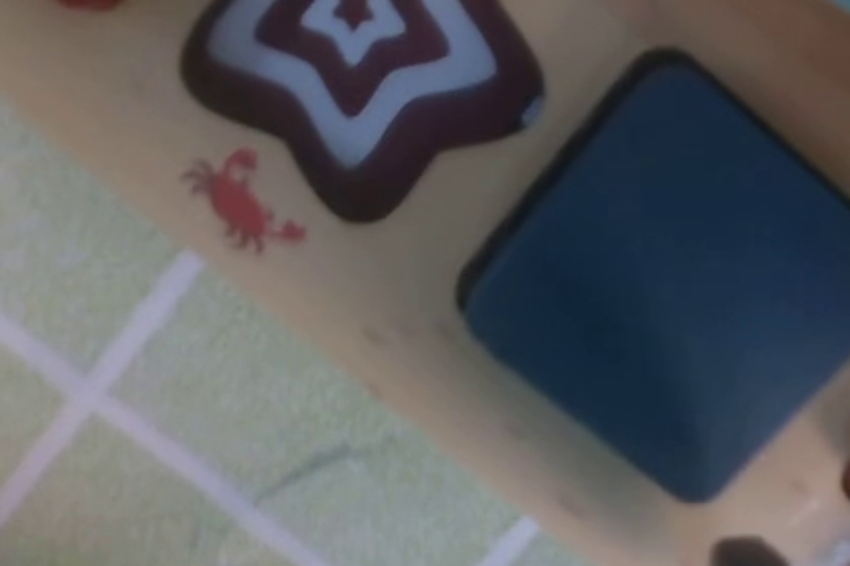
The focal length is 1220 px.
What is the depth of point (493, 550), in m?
0.15
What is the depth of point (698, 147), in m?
0.13
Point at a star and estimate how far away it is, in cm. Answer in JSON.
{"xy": [364, 17], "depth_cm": 13.2}
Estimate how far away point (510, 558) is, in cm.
15.3
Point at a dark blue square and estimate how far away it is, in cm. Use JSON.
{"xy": [686, 268], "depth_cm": 13.1}
